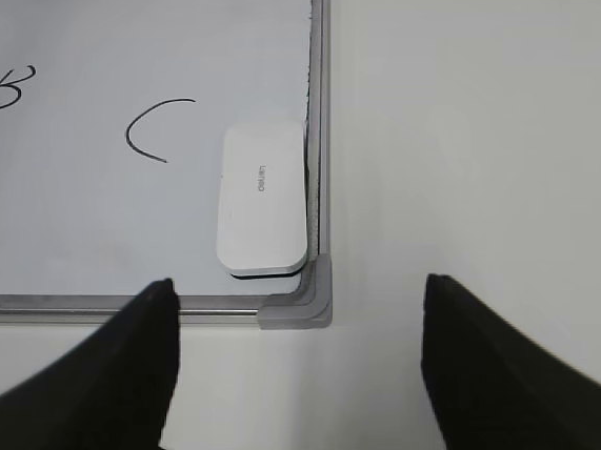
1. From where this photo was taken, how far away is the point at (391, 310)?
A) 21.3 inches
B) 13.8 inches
B
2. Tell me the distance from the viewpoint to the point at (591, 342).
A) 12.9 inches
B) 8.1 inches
A
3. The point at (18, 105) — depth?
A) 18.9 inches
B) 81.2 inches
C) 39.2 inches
A
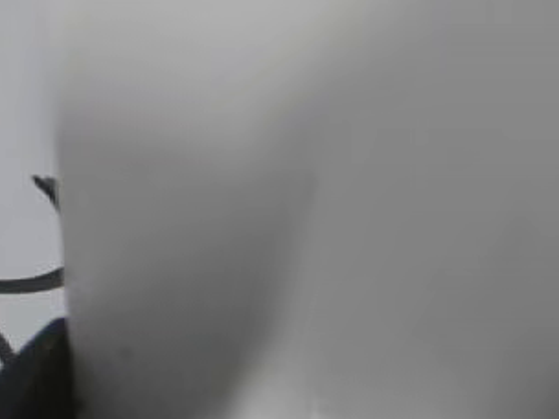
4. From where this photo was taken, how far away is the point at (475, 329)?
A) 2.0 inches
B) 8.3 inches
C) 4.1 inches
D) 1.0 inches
C
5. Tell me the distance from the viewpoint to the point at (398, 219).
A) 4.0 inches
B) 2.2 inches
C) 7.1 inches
A
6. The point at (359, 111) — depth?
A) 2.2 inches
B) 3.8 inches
B
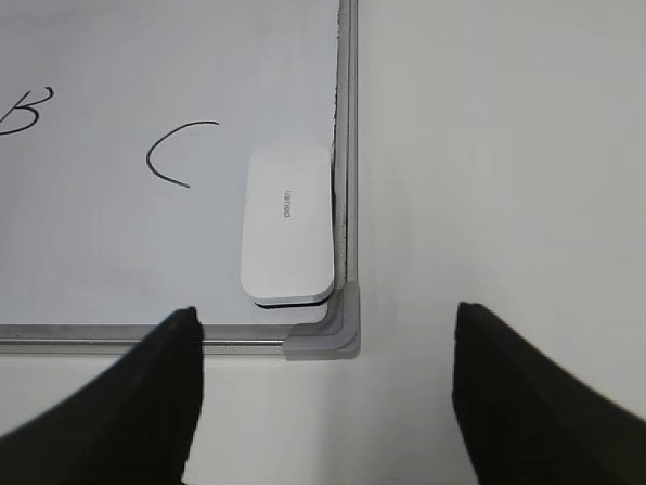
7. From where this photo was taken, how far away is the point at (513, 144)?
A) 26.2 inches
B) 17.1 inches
B
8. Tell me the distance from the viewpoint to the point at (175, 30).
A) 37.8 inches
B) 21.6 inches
B
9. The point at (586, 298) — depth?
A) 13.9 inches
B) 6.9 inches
A
